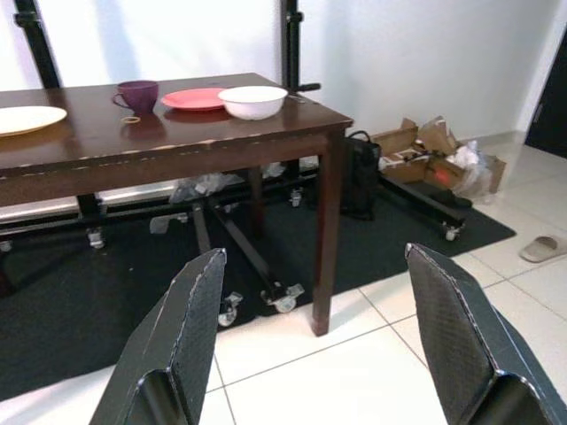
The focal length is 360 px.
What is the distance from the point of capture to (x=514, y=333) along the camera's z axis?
75 mm

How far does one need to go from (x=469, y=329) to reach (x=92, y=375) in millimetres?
1053

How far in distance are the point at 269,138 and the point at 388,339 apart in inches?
26.49

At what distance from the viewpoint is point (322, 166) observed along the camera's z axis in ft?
2.538

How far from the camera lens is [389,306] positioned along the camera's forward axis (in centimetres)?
111.4

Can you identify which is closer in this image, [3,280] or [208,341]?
[208,341]

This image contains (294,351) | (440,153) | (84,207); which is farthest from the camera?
(440,153)

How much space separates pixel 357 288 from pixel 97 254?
0.939 meters

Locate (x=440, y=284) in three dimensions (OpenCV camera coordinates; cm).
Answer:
(3.8, 1.8, 8.8)

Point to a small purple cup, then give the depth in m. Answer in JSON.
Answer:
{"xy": [137, 95], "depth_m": 0.770}

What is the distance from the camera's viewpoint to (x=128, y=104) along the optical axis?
30.94 inches

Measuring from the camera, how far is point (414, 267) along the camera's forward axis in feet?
0.346

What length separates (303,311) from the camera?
1106mm

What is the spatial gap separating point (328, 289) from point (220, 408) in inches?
14.94

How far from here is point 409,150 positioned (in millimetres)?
1843

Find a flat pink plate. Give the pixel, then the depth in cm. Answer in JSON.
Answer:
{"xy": [192, 98], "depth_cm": 88.6}

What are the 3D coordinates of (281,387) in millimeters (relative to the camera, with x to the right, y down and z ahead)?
(-11, 433, 882)

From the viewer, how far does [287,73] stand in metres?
1.410

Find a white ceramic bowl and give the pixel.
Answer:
(252, 100)

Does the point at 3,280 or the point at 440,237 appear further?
the point at 440,237
